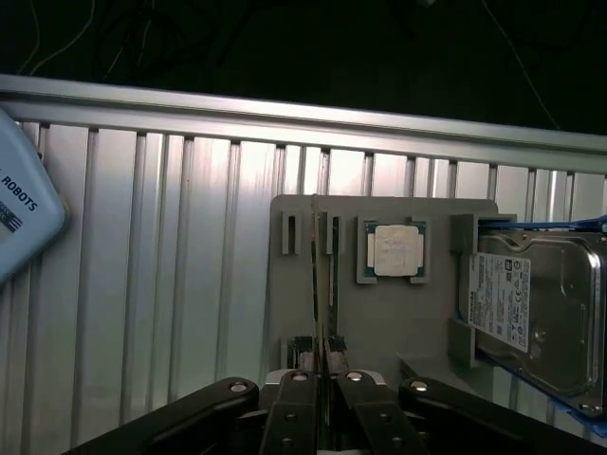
Say whether the surface at column 395, row 166 is located less than 77 centimeters from the camera that shot this.
Yes.

Say whether the surface at column 362, row 137 is located less than 70 centimeters from the camera that shot this.
Yes.

Say whether the surface at column 508, row 404 is located less than 20 centimeters from the camera that shot this.
No.

